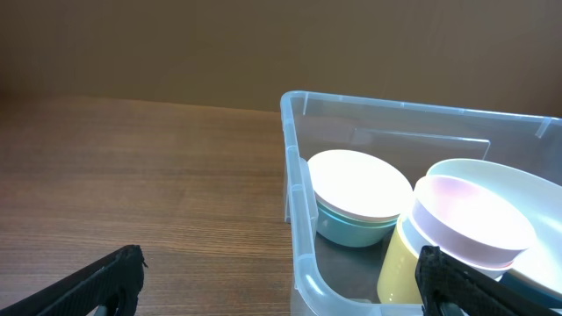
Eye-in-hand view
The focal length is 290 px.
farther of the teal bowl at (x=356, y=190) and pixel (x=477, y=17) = pixel (x=477, y=17)
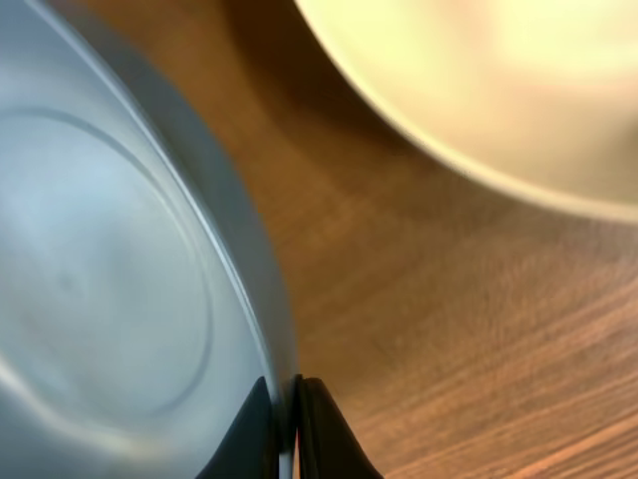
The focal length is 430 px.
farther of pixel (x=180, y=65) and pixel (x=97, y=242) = pixel (x=180, y=65)
